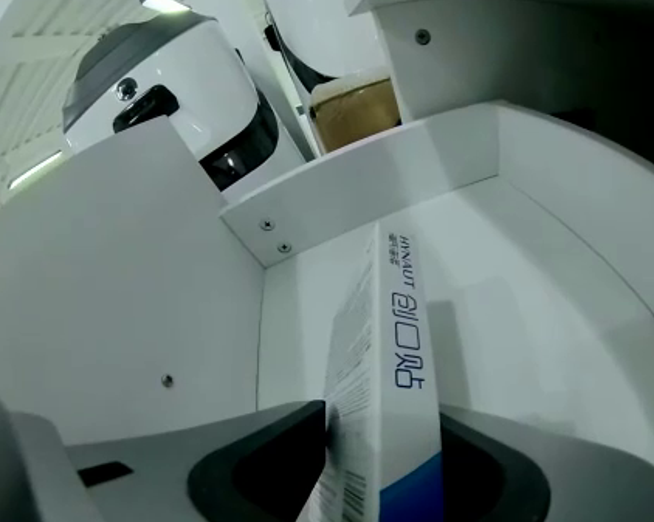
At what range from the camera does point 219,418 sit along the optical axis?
119 millimetres

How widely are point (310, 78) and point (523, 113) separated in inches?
20.98

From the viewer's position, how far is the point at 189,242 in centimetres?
16.8

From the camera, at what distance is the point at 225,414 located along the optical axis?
124 mm

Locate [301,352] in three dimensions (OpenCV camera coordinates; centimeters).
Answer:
(-2.1, 7.0, 17.2)

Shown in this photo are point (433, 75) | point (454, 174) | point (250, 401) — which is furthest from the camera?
point (454, 174)

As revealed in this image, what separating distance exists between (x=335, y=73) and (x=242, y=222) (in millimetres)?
454

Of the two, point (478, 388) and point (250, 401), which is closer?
point (478, 388)

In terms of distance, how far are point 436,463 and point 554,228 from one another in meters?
0.20

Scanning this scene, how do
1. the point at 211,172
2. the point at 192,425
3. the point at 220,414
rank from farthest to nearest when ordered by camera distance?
the point at 211,172, the point at 220,414, the point at 192,425

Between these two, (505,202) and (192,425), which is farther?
(505,202)

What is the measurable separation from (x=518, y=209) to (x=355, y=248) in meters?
0.16

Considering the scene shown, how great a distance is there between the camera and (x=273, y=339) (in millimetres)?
192

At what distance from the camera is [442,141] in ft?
0.64

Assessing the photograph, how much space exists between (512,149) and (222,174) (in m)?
0.60

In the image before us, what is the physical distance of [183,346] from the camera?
125 millimetres

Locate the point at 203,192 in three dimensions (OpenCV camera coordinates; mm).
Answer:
(-114, -64, 208)

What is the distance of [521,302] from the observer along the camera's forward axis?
0.12 m

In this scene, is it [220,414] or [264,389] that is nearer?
[220,414]

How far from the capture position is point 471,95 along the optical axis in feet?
0.59

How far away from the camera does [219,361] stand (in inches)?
5.68

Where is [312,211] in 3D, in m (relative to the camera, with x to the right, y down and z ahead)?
(-0.015, -0.049, 0.231)

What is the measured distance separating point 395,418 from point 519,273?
0.469 feet
